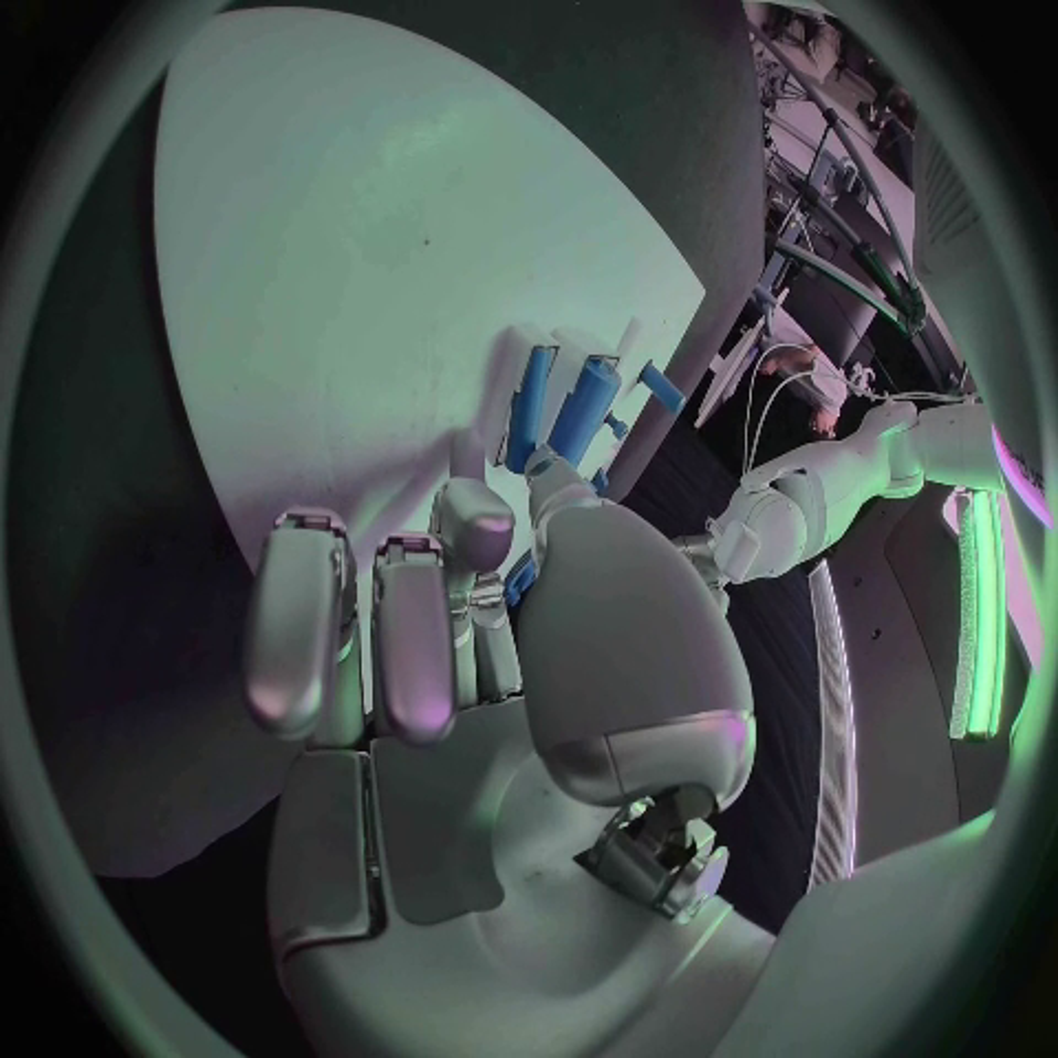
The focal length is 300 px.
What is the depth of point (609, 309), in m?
0.143
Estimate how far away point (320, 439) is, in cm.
7.7
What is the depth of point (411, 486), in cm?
12.3
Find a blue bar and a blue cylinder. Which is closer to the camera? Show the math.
Blue bar: pixel (673, 402), depth ≈ 21.5 cm
Blue cylinder: pixel (596, 386), depth ≈ 13.2 cm
Comparison: 13.2 < 21.5
Answer: blue cylinder
